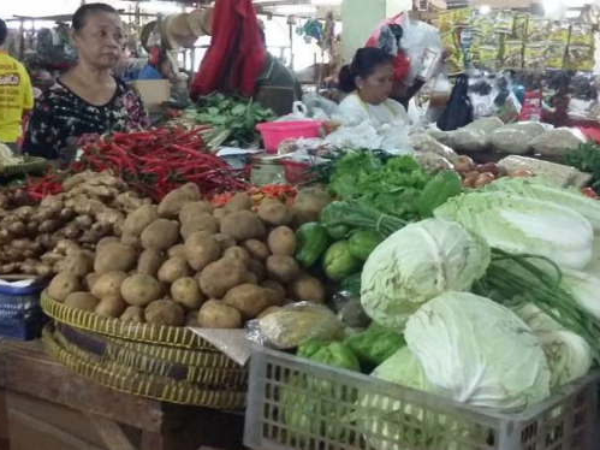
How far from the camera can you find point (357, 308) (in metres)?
2.19

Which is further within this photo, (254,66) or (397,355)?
(254,66)

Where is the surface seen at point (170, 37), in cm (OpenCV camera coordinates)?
(-139, -201, 895)

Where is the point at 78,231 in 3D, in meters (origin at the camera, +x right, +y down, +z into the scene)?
(-0.77, 0.02, 2.88)

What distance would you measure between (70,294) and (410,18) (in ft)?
18.3

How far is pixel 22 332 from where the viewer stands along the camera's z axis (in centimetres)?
275

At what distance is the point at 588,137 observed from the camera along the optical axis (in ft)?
18.3

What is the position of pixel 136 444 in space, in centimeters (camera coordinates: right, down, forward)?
(-47, 63, 240)

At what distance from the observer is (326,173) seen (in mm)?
3493

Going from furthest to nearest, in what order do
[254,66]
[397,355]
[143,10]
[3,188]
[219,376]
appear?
[143,10] > [254,66] > [3,188] > [219,376] > [397,355]

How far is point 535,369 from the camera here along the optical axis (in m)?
1.61

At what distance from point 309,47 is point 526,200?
1507cm

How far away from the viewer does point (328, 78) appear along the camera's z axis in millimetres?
11679

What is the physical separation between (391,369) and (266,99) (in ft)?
15.7

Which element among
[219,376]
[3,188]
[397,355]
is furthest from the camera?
[3,188]

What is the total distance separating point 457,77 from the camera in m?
7.41

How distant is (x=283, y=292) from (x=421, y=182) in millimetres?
618

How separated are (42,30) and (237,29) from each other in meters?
4.25

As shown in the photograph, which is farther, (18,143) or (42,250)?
(18,143)

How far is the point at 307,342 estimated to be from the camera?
6.26 ft

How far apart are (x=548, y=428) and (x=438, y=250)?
417mm

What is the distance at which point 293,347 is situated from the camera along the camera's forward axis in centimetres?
194

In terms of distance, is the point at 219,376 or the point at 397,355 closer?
the point at 397,355
